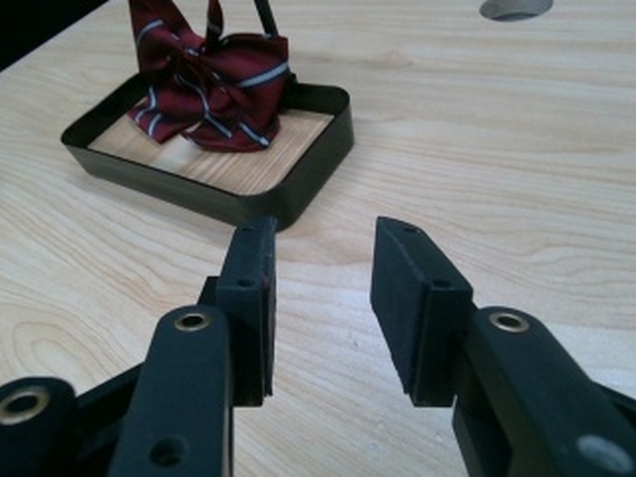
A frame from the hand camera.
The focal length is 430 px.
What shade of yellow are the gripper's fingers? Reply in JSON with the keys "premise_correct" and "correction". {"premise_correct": false, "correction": "The gripper's fingers are black, not yellow."}
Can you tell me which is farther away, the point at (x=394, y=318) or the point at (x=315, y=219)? The point at (x=315, y=219).
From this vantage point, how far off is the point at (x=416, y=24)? 34.9 centimeters.
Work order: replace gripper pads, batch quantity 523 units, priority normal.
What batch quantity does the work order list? 523 units
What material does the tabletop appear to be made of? Light wood or wood-look laminate
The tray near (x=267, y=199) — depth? 21.4 centimeters.
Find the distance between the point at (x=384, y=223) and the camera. 10.2 centimeters.
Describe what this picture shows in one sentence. A black two-fingered gripper is open above a pale wood-grain table, with a dark-rimmed tray holding a striped, dark red bunched cloth in the background.
